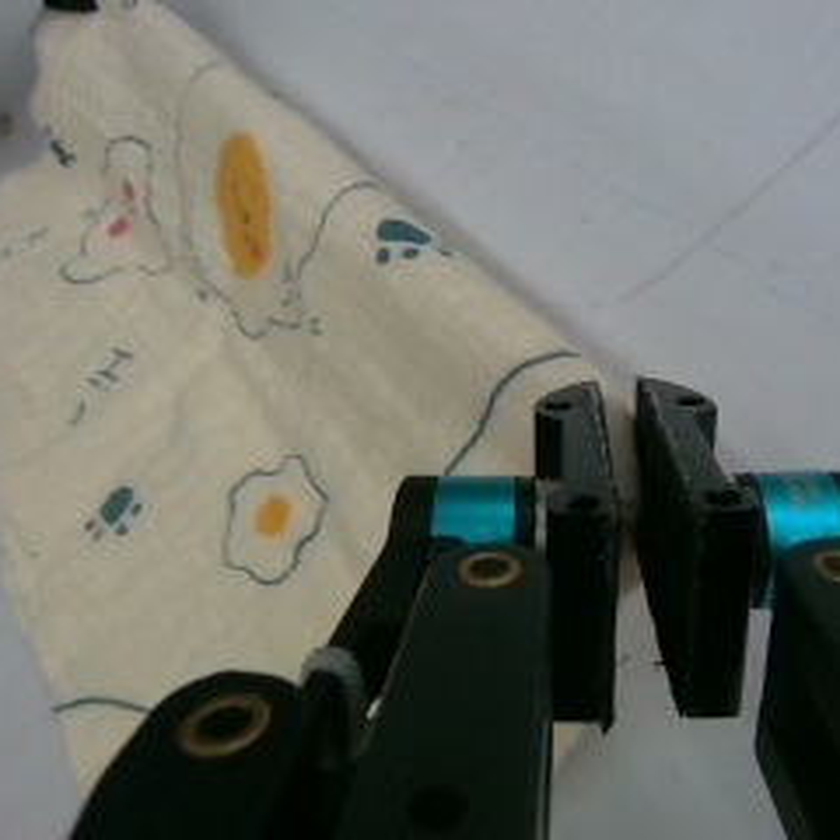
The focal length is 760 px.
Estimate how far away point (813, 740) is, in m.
0.066
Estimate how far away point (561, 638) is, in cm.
7.8
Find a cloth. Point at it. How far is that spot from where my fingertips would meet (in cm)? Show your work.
Where the fingertips would meet: pixel (598, 463), depth ~ 11.2 cm
Cloth: pixel (225, 348), depth ~ 20.9 cm
Forward = object depth - fingertip depth = 20.9 - 11.2 = 9.7 cm
Right of the fingertips ~ -9.5 cm
Down from the fingertips ~ -2.6 cm
Total distance = sqrt(forward**2 + right**2 + down**2) = sqrt(9.7**2 + (-9.5)**2 + (-2.6)**2) = 13.8 cm
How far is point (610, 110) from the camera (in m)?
0.200
